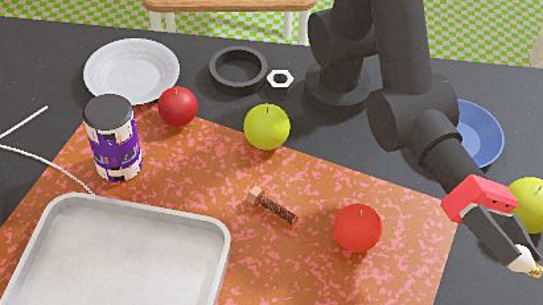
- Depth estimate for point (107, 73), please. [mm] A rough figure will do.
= 1174
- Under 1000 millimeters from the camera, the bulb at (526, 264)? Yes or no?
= yes
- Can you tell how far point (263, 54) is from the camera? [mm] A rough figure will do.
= 1220
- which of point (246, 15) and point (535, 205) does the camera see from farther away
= point (246, 15)
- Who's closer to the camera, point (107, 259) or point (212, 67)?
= point (107, 259)
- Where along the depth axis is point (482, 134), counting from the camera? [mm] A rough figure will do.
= 1112
